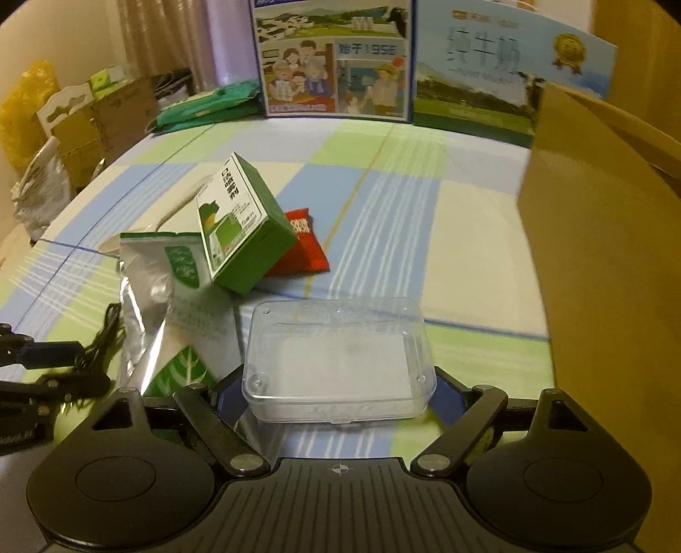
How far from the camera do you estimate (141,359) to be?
5.27 inches

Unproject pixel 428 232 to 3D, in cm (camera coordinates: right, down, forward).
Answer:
(7.2, -5.0, 24.7)

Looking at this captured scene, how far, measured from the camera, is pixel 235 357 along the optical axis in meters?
0.17

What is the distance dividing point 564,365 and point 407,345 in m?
0.11

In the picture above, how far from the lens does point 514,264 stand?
221 millimetres

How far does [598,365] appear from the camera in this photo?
113 millimetres

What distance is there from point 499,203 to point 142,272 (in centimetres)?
30.5

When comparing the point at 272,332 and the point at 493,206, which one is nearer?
the point at 272,332

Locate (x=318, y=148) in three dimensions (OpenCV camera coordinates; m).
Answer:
(-0.024, -0.175, 0.353)

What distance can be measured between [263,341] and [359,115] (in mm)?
392

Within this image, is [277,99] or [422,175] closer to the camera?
[422,175]

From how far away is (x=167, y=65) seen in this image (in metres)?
1.19

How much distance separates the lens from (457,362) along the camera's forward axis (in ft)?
0.57

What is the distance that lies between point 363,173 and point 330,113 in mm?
178

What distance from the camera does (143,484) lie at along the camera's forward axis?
0.04m

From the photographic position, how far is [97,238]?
275 millimetres

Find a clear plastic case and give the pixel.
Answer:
[341,361]

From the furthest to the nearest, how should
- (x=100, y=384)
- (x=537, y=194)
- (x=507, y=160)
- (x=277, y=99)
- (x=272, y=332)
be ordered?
(x=277, y=99)
(x=507, y=160)
(x=537, y=194)
(x=100, y=384)
(x=272, y=332)

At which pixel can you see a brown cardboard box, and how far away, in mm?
(605, 238), 116 mm
